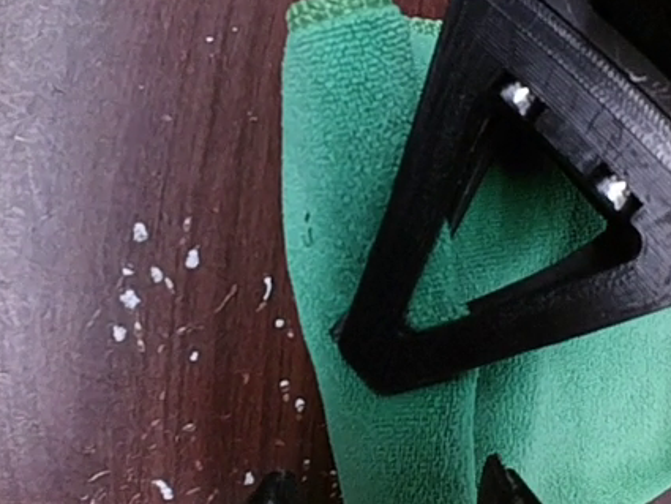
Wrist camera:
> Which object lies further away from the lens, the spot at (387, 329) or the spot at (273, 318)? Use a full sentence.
Measured from the camera, the farther of the spot at (387, 329) and the spot at (273, 318) is the spot at (273, 318).
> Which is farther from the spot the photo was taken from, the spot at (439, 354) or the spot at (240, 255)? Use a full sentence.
In this photo, of the spot at (439, 354) and the spot at (240, 255), the more distant one is the spot at (240, 255).
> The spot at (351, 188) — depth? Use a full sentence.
In this image, the depth of the spot at (351, 188) is roughly 10.6 cm.
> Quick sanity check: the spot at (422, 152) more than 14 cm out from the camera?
no
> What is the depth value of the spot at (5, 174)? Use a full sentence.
Judging by eye, the spot at (5, 174) is 10.4 cm from the camera.
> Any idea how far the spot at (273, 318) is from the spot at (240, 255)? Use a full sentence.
A straight line from the spot at (273, 318) to the spot at (240, 255) would be 1.7 cm long.
